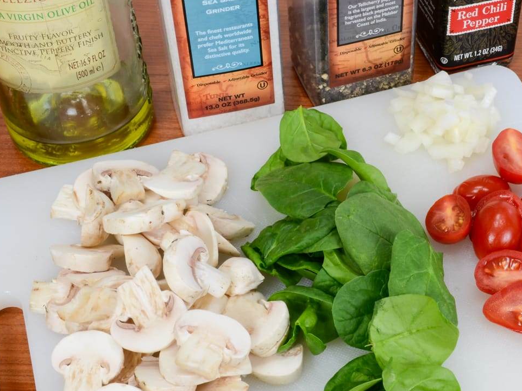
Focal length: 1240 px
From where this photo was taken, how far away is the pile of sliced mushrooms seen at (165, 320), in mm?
Around 528 mm
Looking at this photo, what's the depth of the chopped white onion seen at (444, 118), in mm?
Around 631 mm
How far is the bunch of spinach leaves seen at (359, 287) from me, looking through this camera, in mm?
Around 535 mm
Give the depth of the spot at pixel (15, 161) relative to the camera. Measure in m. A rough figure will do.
Around 0.65 m
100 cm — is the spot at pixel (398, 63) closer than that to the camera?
Yes
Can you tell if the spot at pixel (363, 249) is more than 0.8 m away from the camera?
No
